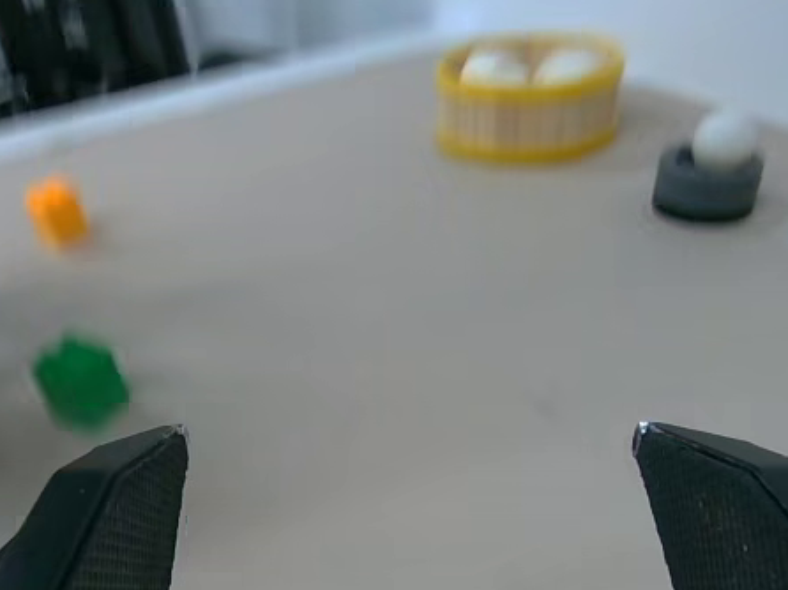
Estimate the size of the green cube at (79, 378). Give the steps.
Actual size ≈ 4.8 cm
Edges: (62, 342), (102, 426)
Size in pixels = √((102 - 62)² + (426 - 342)²) = 93 px
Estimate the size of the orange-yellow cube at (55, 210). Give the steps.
Actual size ≈ 5.2 cm
Edges: (44, 181), (70, 246)
Size in pixels = √((70 - 44)² + (246 - 181)²) = 70 px
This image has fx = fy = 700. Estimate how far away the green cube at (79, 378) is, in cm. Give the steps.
Distance = focal length × actual size / size in pixels = 700 × 4.8 / 93 = 36.1 cm
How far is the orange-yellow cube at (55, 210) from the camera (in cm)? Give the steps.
Distance = focal length × actual size / size in pixels = 700 × 5.2 / 70 = 52.0 cm
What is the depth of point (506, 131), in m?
0.56
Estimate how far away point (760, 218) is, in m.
0.43
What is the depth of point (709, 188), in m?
0.43
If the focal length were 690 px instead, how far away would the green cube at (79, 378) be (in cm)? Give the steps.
Distance = focal length × actual size / size in pixels = 690 × 4.8 / 93 = 35.6 cm
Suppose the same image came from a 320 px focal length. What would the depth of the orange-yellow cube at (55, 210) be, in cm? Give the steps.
Distance = focal length × actual size / size in pixels = 320 × 5.2 / 70 = 23.8 cm
